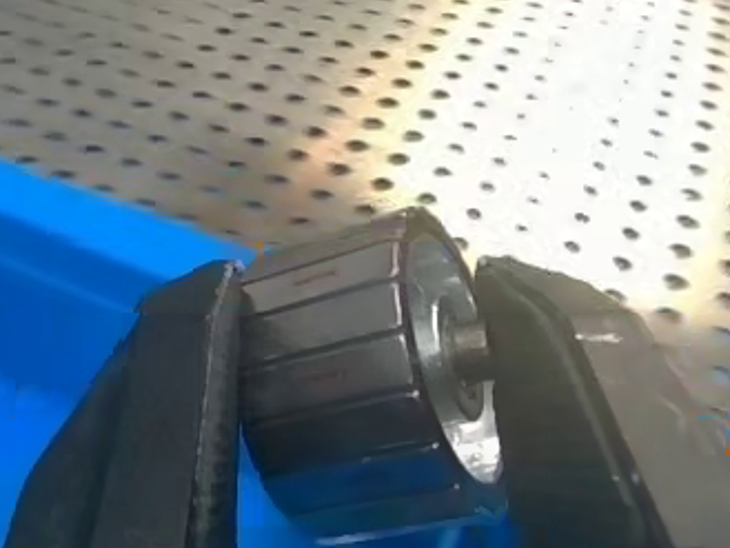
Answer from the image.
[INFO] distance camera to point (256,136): 28.3 cm
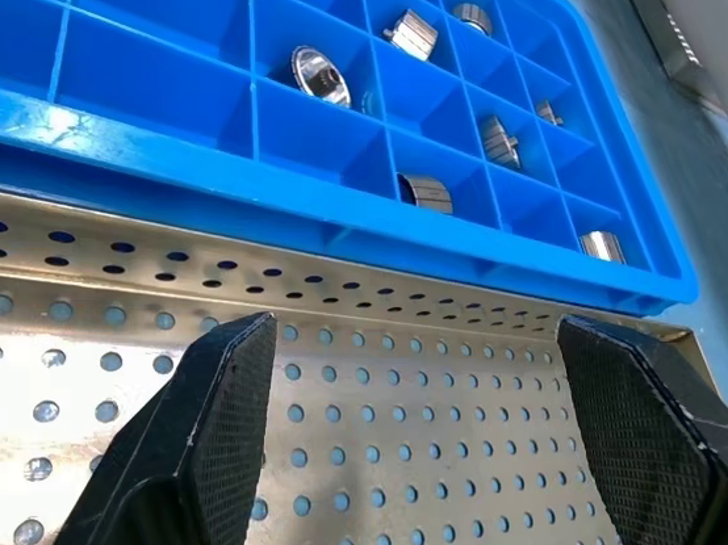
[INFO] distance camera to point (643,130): 47.9 cm
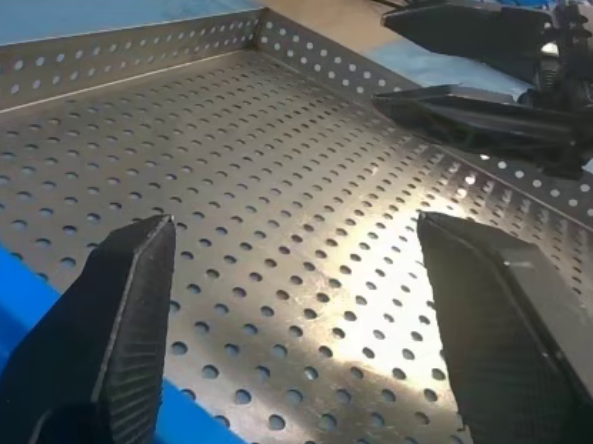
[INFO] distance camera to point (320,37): 50.1 cm
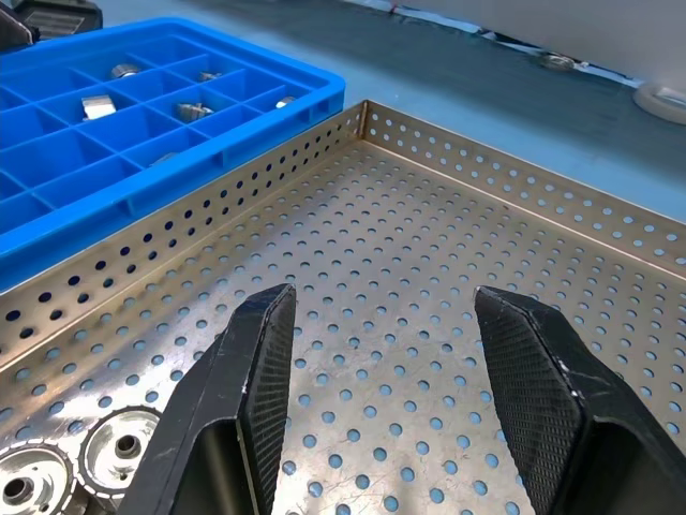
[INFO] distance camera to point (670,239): 30.2 cm
